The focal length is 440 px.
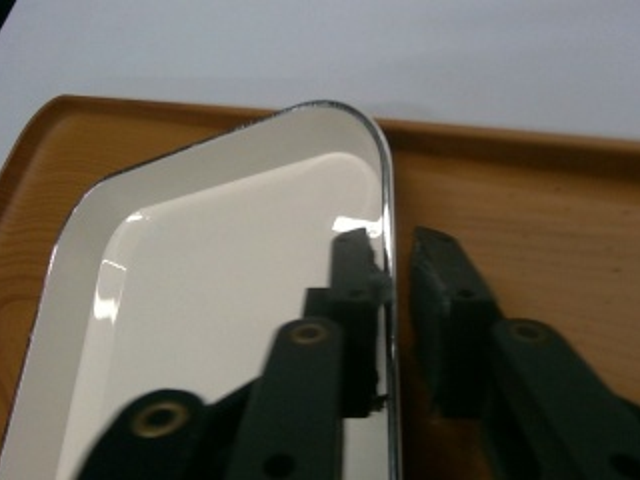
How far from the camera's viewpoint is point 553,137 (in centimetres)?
9.7

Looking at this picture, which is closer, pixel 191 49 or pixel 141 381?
pixel 141 381

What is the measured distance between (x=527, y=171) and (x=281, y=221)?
0.07 m

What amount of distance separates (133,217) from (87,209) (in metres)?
0.02

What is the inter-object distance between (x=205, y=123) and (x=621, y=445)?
17.4 centimetres

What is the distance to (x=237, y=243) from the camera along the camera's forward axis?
15.3 centimetres

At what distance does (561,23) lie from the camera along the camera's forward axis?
117 millimetres

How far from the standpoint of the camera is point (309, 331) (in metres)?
0.07

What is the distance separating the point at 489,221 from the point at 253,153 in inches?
3.15

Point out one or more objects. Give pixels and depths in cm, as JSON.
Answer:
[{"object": "dish", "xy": [231, 301], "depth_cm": 14.2}]

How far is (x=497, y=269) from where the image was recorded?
0.10 metres

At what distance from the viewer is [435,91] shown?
0.439 feet

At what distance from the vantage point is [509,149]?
105mm

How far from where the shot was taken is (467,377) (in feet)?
0.23

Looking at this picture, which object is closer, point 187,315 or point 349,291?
point 349,291

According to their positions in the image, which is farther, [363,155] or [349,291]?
[363,155]

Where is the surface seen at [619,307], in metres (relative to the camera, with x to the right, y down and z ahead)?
(0.064, 0.014, 0.087)

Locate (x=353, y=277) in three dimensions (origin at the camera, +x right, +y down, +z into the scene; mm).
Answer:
(6, 7, 80)
